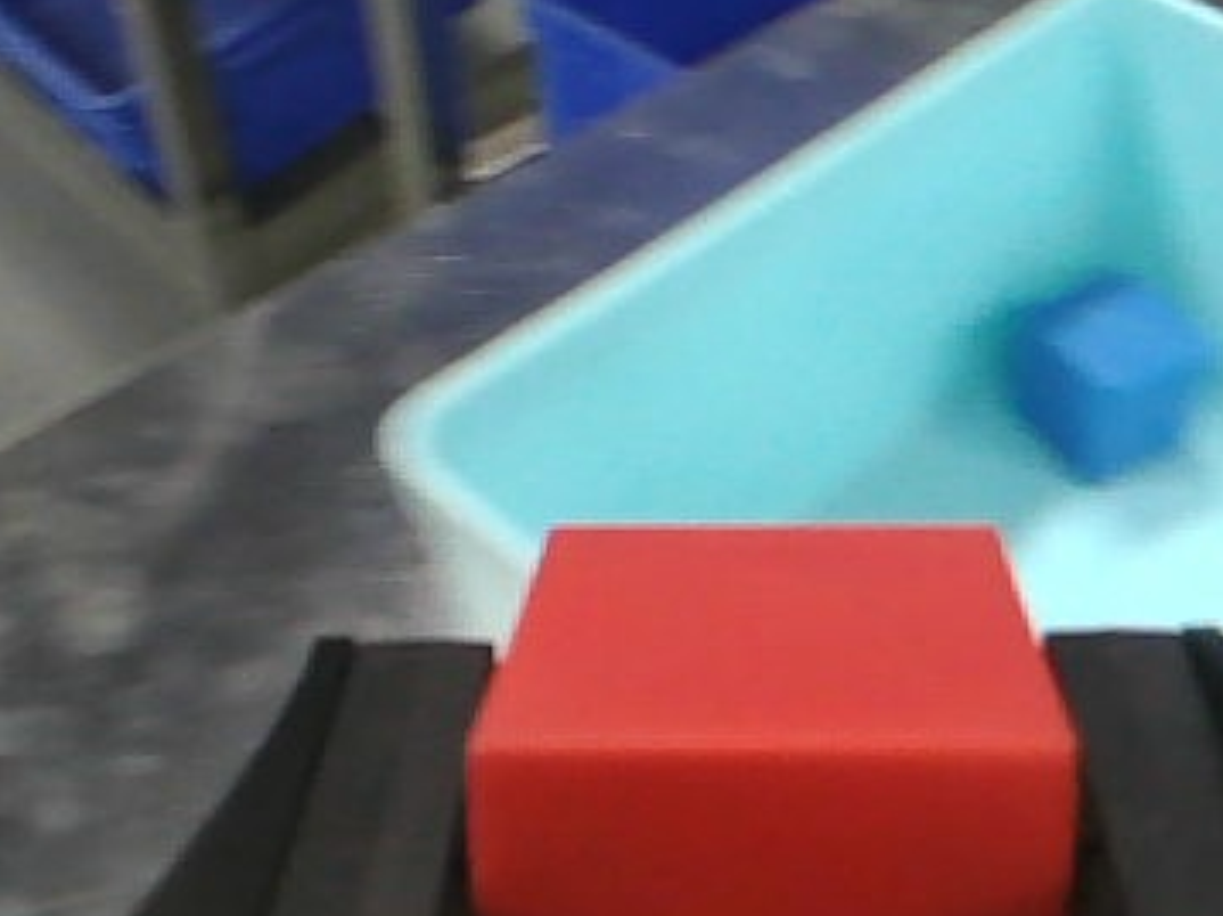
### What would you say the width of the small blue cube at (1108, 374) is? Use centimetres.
5.2 cm

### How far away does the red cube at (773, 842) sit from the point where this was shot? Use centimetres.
9.2 cm

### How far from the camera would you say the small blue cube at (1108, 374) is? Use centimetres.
41.6 cm

